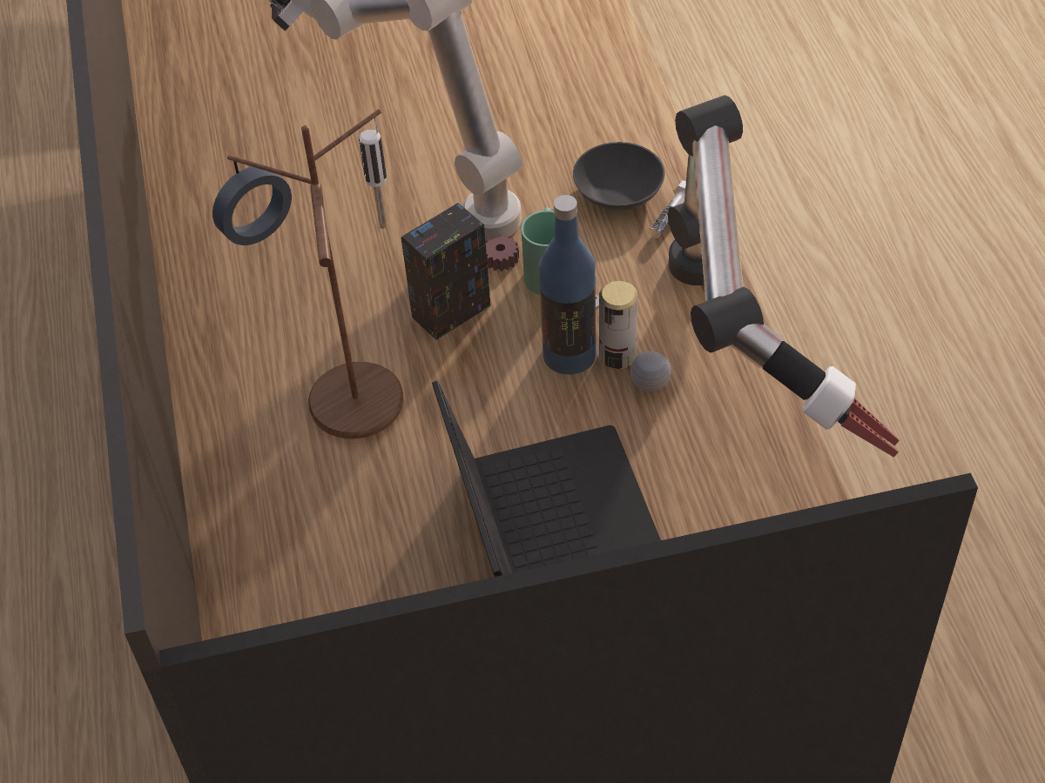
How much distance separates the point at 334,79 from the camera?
2761 mm

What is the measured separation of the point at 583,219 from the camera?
8.301 ft

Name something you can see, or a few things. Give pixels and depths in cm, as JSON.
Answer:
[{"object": "box", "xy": [447, 271], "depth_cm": 230.2}, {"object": "bottle", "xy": [568, 295], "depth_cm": 220.8}]

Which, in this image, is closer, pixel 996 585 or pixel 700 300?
pixel 700 300

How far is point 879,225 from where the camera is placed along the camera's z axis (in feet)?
11.609

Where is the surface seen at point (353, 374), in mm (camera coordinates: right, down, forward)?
(-233, -23, 2266)

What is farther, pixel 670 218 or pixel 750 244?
pixel 750 244

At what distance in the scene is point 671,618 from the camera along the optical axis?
5.943 ft

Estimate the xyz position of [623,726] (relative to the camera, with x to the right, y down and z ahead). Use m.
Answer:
(0.121, 0.402, 1.980)

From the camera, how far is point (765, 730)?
2078 millimetres

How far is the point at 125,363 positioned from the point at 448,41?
70.9cm

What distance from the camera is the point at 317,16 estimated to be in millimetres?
2368

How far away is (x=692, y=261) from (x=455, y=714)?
84.9 centimetres

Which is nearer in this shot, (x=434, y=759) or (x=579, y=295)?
(x=434, y=759)

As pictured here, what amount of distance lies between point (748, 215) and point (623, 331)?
4.528 ft

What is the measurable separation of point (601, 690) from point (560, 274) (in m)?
0.578

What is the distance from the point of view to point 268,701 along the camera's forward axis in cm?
175.0

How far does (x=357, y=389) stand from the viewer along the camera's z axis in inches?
91.19
